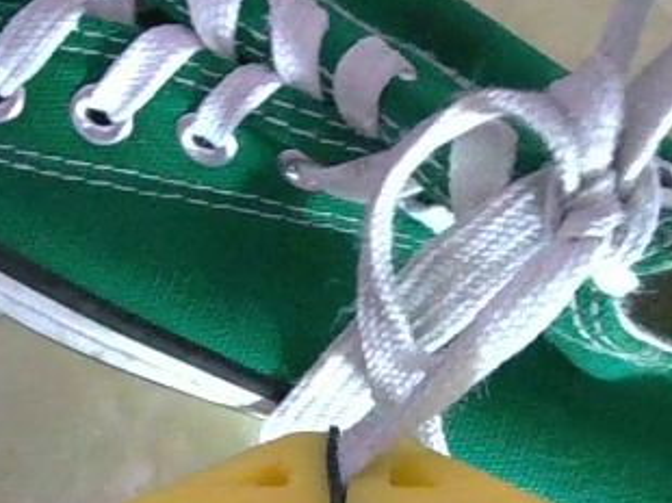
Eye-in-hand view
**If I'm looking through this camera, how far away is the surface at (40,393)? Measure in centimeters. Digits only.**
15.6

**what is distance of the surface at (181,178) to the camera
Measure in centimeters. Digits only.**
13.2

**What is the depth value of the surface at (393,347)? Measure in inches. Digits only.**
3.8

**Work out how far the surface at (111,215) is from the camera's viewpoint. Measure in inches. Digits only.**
5.2

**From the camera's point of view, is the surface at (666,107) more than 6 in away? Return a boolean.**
false

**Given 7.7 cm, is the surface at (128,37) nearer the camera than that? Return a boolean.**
false

